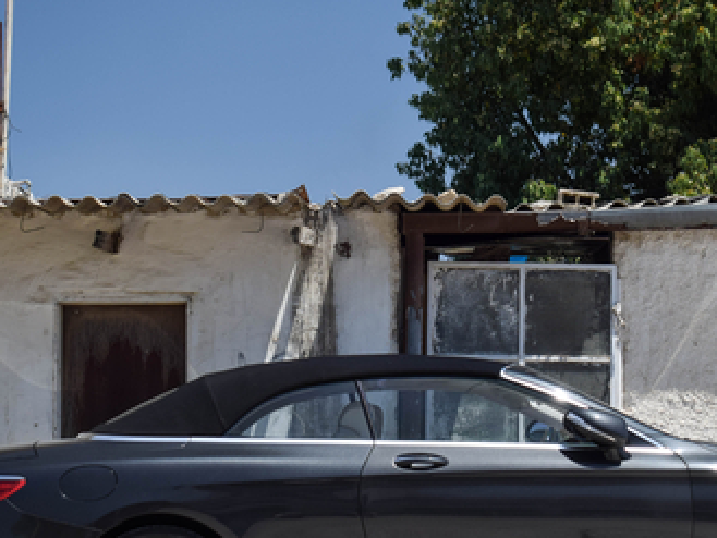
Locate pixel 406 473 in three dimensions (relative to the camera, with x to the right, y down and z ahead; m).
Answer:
(0.20, 0.85, 5.08)

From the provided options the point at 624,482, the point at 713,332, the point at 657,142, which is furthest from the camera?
the point at 657,142

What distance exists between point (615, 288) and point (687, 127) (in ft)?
24.5

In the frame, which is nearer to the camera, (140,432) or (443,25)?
(140,432)

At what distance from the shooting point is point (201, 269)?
316 inches

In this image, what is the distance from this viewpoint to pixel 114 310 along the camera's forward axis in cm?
818

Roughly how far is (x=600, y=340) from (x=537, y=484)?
9.84ft

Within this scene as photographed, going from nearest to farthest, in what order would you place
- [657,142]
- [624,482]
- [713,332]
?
[624,482], [713,332], [657,142]

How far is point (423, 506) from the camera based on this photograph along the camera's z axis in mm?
5035

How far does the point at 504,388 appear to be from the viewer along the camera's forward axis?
5.32m

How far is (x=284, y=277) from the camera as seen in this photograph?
7878mm

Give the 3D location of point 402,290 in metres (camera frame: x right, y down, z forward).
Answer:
(0.28, 0.14, 7.93)

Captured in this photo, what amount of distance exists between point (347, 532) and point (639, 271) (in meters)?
3.60

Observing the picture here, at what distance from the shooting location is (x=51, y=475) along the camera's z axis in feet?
16.8

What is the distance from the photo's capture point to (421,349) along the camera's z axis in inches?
311

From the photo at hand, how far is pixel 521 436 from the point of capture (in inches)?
204

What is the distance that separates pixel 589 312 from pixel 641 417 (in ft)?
2.48

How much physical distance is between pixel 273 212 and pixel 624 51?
822 cm

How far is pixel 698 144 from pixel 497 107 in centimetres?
293

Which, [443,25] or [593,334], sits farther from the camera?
[443,25]

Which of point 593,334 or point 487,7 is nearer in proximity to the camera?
point 593,334

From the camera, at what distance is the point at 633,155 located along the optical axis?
15239 mm

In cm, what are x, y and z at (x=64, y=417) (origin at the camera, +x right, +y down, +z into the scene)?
(-190, 96, 807)
